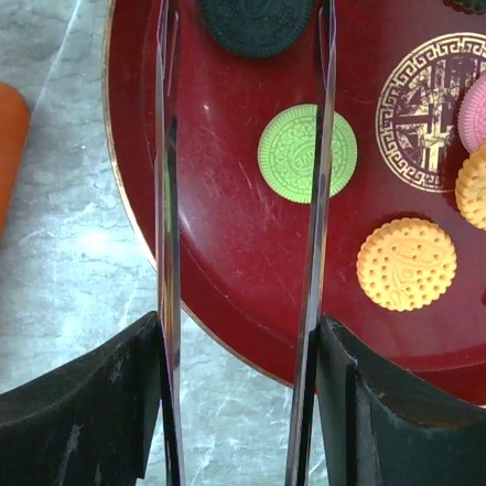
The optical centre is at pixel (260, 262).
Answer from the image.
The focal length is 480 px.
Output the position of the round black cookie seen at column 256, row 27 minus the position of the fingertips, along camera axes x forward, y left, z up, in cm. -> (4.2, -0.4, 11.3)
